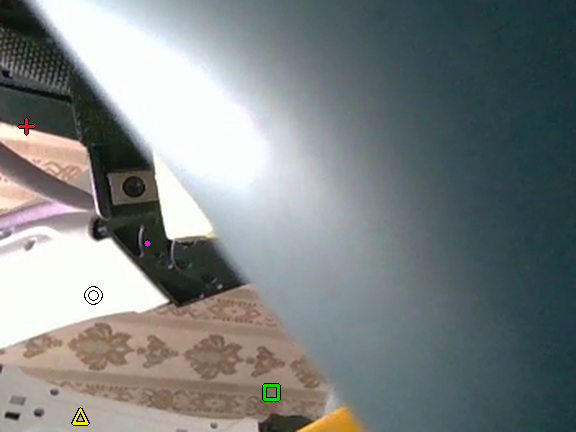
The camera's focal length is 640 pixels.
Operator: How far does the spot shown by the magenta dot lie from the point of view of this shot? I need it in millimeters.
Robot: 285 mm
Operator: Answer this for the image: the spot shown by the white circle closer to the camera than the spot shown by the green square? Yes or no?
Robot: Yes
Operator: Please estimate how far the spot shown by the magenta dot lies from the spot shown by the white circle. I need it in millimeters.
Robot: 41 mm
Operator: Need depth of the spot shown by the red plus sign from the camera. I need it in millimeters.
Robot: 254 mm
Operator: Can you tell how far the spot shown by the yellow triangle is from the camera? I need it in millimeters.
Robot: 447 mm
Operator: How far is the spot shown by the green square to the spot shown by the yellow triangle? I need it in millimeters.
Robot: 446 mm
